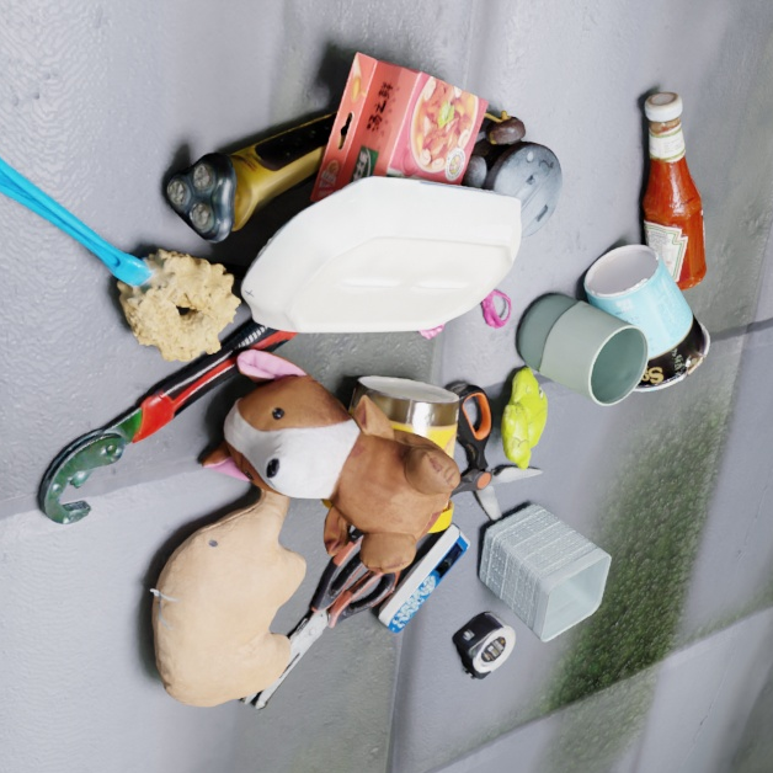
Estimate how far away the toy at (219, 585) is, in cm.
96.7
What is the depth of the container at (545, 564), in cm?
120.5
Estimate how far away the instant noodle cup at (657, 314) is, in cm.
114.5
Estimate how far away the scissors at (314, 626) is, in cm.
110.8
